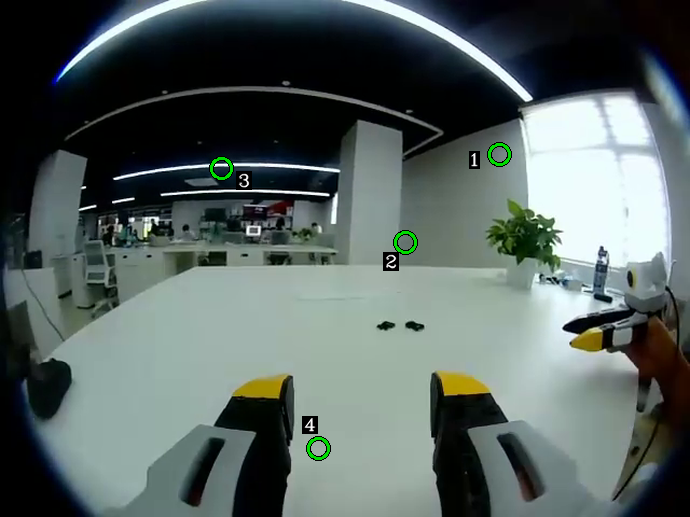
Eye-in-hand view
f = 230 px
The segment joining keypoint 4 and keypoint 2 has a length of 3.74m.
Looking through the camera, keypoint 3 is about 3.99m away.
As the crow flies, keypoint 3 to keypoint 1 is 5.06m.
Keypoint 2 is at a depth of 3.71m.
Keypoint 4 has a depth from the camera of 0.13m.
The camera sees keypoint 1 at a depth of 2.01m.
